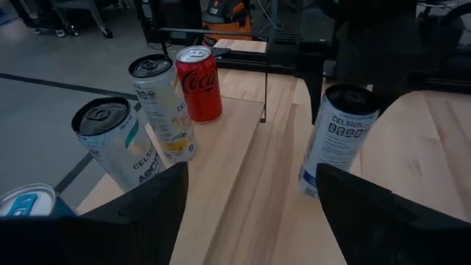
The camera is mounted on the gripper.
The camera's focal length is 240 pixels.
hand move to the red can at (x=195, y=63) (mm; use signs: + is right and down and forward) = -73, -34, +274
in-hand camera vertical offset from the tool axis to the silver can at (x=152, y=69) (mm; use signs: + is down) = -32
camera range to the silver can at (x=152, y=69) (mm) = 279
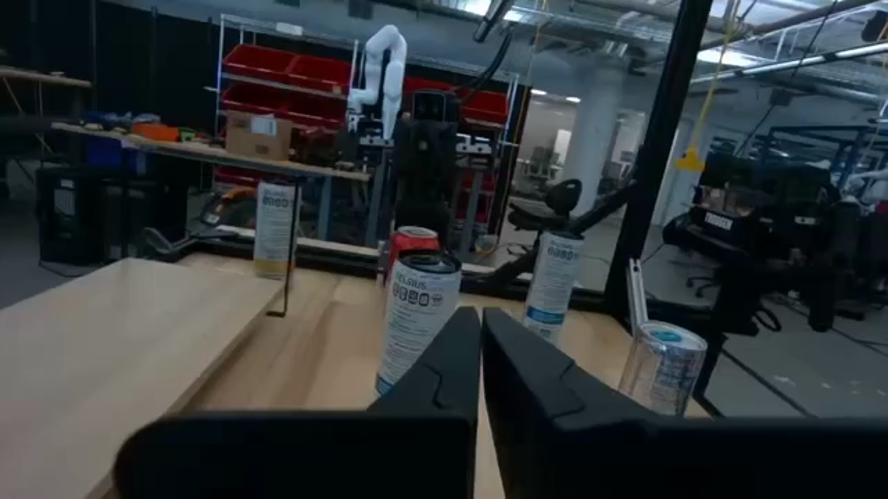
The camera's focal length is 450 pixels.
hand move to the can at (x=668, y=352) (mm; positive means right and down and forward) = +161, +136, +205
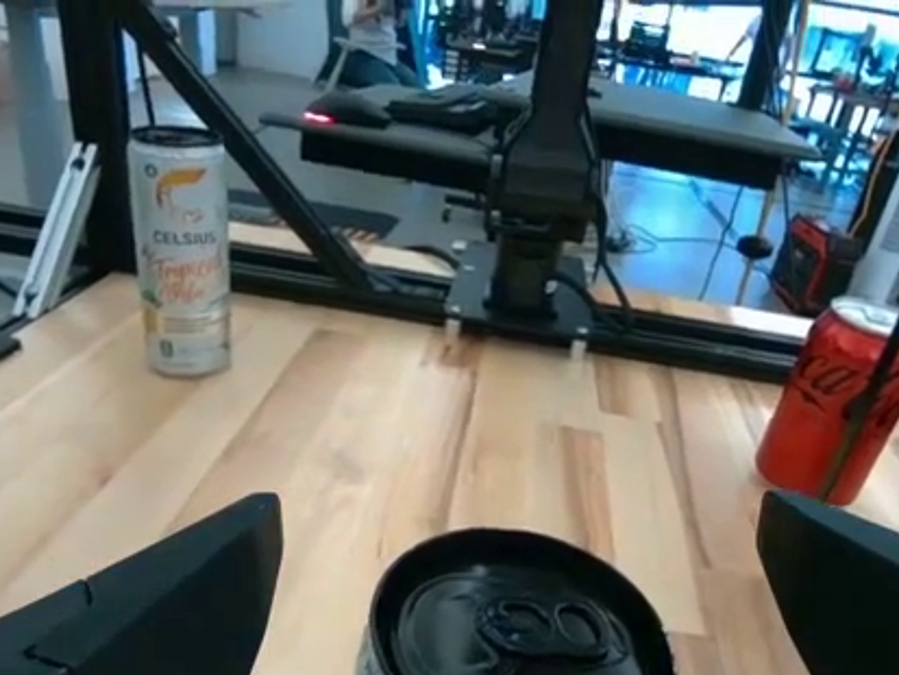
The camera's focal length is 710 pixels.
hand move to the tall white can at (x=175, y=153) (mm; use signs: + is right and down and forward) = -179, -45, +334
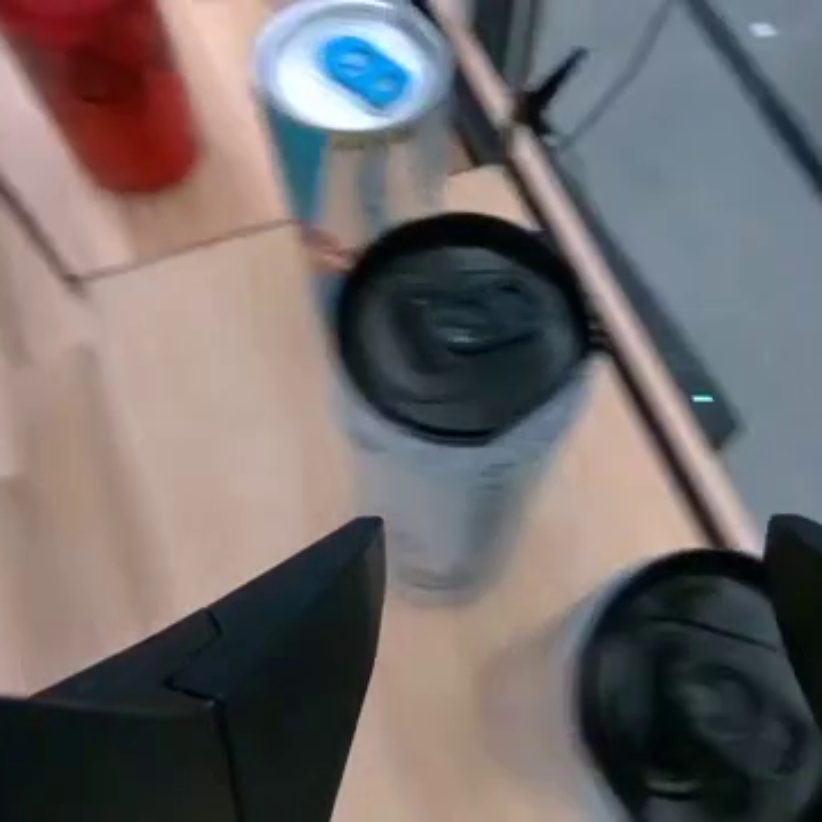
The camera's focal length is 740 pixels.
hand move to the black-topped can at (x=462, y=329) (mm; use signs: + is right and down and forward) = -22, -19, +53
